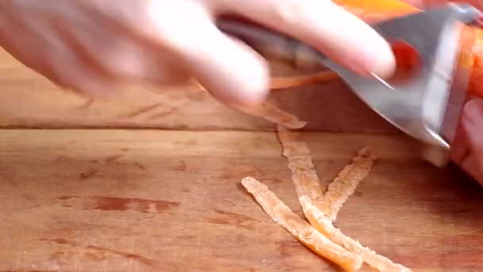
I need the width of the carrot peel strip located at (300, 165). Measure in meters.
0.010 m
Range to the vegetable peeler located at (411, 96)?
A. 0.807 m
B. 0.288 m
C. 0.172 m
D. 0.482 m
D
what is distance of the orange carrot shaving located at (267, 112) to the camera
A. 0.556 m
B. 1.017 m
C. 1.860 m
A
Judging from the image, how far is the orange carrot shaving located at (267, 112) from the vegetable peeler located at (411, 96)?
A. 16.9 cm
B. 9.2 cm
B
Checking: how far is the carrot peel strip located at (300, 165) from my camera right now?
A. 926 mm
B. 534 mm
B
